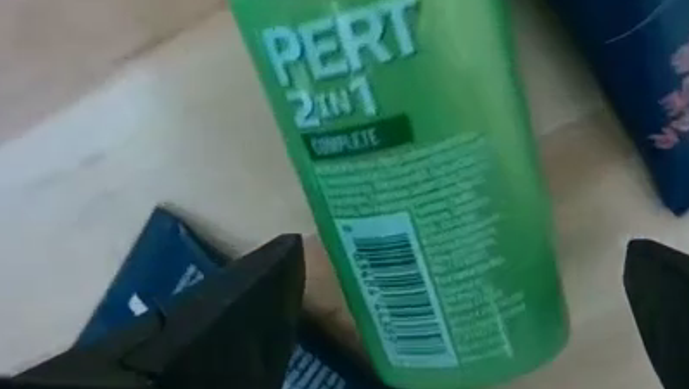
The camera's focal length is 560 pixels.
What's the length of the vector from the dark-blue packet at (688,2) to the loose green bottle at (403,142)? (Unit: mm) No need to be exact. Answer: around 46 mm
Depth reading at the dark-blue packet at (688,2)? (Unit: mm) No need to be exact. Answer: around 73 mm
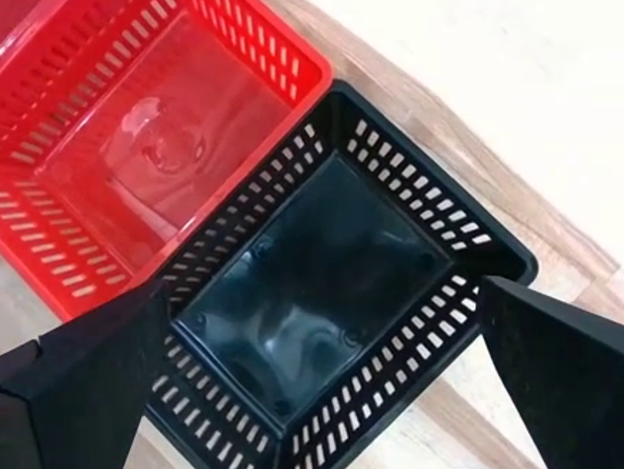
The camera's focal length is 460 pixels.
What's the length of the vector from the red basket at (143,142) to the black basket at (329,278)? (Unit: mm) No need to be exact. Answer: around 122 mm
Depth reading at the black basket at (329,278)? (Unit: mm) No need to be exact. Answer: around 237 mm
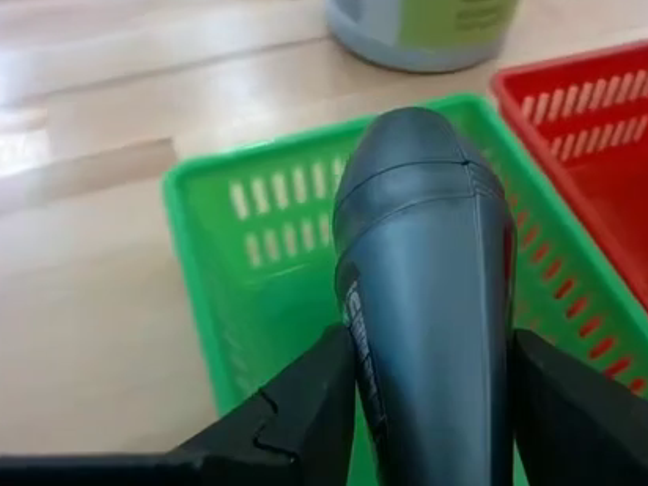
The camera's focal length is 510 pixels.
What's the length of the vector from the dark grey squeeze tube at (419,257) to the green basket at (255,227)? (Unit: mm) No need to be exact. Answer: around 107 mm
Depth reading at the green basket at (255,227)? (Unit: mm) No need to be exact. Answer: around 185 mm
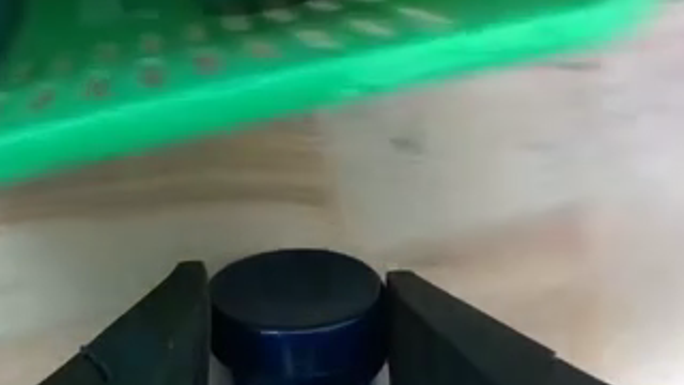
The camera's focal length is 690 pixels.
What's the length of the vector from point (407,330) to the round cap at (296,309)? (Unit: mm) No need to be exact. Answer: around 19 mm
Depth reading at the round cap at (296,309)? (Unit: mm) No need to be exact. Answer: around 106 mm
